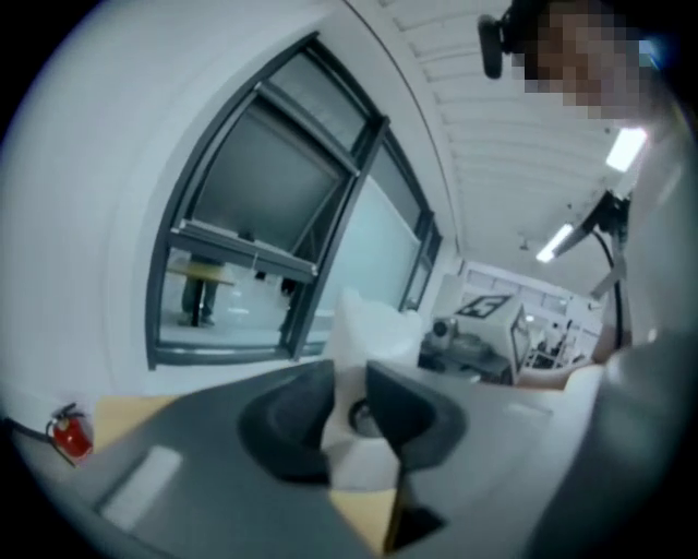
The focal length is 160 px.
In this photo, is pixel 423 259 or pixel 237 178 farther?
pixel 423 259

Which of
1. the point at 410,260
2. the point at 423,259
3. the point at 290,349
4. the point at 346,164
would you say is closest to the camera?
the point at 346,164

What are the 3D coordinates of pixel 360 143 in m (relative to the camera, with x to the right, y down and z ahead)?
(0.079, -1.174, 1.193)

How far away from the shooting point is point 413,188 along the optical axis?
2.005 m

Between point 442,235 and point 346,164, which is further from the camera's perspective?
point 442,235

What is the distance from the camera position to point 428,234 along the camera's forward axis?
8.213 feet

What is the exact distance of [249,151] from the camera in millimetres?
721

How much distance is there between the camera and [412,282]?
249.9 centimetres

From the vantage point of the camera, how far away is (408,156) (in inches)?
62.52

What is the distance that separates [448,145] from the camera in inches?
55.56

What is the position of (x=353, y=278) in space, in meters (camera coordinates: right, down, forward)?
(0.025, 0.003, 1.587)

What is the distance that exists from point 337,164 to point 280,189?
1.439ft

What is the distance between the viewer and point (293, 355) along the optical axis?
1.128m

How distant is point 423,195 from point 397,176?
653mm

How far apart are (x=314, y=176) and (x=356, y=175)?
30.2cm

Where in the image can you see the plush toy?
(370,329)

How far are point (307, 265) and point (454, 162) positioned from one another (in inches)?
86.03

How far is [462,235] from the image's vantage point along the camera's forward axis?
316.7cm
